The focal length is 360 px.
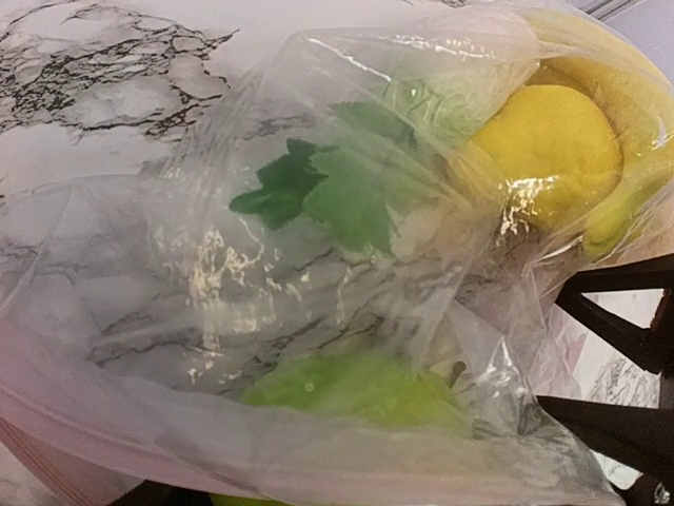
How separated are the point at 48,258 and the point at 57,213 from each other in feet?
0.05

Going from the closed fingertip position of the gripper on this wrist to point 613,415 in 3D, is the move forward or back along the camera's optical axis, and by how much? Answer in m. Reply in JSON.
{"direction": "back", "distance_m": 0.019}

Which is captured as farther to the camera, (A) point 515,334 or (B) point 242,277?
(A) point 515,334

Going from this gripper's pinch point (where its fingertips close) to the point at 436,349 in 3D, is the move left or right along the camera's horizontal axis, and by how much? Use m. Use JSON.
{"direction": "right", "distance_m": 0.036}

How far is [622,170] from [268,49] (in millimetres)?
156

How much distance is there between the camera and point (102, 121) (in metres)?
0.09

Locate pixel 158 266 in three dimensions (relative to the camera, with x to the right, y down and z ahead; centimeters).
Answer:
(-5.6, 0.2, 9.8)

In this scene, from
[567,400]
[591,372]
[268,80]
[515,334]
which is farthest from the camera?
[591,372]

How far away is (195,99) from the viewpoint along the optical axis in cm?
11.0

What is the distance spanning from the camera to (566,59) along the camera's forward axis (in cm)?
13.6

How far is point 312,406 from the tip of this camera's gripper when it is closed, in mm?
20

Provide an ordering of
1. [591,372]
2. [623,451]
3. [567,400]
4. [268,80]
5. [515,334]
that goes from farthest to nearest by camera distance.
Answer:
[591,372], [515,334], [268,80], [567,400], [623,451]

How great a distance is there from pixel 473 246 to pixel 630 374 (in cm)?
24.8

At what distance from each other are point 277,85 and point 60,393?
131 millimetres

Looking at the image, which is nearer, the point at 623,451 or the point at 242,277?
the point at 623,451

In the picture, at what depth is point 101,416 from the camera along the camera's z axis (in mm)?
81

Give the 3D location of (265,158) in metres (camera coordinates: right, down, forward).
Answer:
(-0.027, -0.036, 0.119)

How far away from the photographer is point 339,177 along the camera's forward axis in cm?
13.0

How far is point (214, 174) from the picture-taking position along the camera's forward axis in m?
0.11

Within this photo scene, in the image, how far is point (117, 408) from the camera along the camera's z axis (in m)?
0.08

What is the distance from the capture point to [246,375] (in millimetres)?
104

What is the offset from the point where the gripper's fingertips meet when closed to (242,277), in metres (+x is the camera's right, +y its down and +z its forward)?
(-0.033, -0.048, 0.016)

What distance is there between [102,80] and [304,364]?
12.3 cm

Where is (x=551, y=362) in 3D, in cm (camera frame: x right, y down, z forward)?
(12.0, 5.9, 17.6)

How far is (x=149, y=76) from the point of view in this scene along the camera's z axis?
0.10m

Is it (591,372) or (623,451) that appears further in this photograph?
(591,372)

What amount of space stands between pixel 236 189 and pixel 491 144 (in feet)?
0.34
